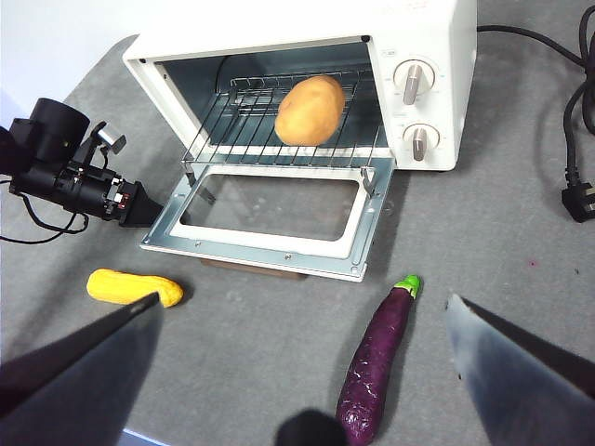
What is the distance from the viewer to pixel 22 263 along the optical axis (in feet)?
2.097

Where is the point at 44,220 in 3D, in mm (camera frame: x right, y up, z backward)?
(-426, 2, -687)

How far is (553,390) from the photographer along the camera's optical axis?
0.085 metres

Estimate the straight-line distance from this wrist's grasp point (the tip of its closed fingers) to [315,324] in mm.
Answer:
315

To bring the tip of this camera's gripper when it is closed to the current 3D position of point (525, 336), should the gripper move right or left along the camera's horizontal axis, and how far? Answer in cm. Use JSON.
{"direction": "right", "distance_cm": 5.3}

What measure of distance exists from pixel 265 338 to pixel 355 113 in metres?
0.305

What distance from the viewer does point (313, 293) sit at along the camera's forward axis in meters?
0.461

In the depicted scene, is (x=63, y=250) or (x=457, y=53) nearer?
(x=457, y=53)

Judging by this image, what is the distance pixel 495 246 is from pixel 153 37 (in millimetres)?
436

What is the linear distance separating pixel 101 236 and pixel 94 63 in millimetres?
618

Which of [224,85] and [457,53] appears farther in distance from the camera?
[224,85]

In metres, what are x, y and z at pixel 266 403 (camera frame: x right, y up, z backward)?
(-0.037, -0.175, -0.403)

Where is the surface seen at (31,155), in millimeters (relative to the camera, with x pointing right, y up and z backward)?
(-315, 76, -485)

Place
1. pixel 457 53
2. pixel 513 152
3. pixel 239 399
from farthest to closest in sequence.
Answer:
pixel 513 152, pixel 239 399, pixel 457 53

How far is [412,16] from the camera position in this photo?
34.2cm

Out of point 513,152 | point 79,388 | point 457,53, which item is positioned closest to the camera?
point 79,388

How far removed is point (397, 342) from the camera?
37.8 centimetres

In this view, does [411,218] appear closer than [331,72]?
Yes

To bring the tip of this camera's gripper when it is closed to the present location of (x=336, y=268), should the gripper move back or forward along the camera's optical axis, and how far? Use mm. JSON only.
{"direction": "forward", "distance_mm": 285}

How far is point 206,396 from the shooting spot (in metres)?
0.426

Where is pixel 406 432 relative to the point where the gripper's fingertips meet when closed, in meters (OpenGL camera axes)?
(0.085, -0.151, -0.220)

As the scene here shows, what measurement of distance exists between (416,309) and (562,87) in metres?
0.350

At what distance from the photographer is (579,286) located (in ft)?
1.252

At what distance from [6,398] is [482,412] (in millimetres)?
107

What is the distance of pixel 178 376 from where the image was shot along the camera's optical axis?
448 millimetres

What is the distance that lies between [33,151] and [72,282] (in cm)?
19.1

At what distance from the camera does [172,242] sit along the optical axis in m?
0.514
